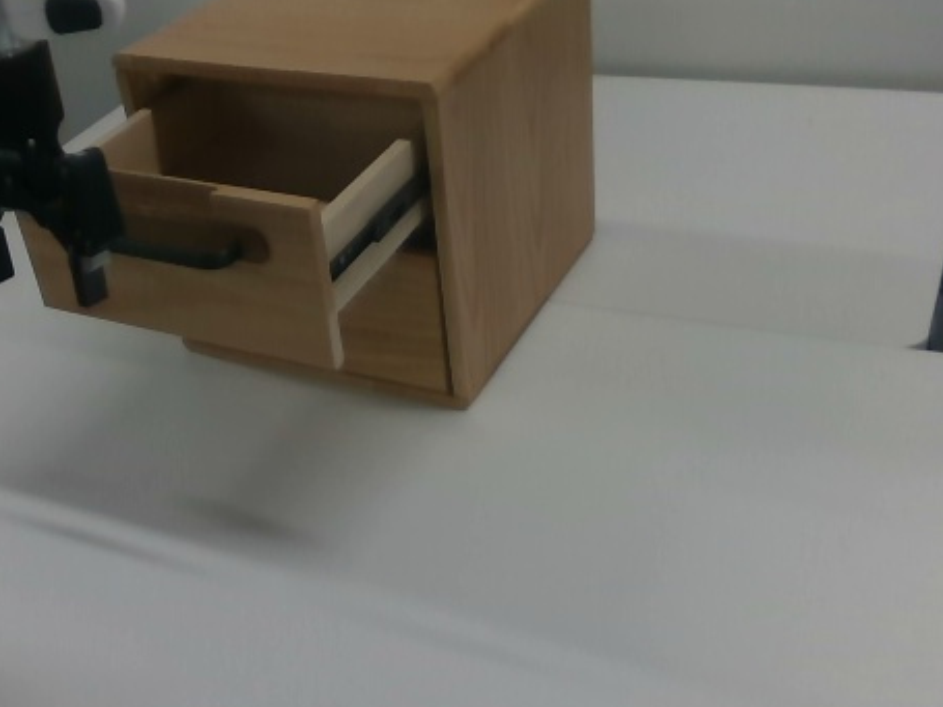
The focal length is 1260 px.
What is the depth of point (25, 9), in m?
0.728
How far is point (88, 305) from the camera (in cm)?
81.0
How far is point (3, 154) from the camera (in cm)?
78.7
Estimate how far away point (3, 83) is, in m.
0.745
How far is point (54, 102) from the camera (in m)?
0.778
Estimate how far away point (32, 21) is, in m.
0.732
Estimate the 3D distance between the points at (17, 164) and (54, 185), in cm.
2.6
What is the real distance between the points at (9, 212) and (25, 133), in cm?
7.0
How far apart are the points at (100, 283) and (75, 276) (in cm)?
1.6
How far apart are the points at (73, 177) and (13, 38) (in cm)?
8.7
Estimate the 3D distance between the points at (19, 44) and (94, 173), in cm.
8.7
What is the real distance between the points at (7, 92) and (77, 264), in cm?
11.5
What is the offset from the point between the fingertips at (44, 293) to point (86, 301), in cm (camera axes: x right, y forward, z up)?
3.5, -3.6, -0.7
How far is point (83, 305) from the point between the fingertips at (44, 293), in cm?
5.1
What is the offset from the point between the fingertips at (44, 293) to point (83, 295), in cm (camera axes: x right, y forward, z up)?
3.5, -3.8, -0.3
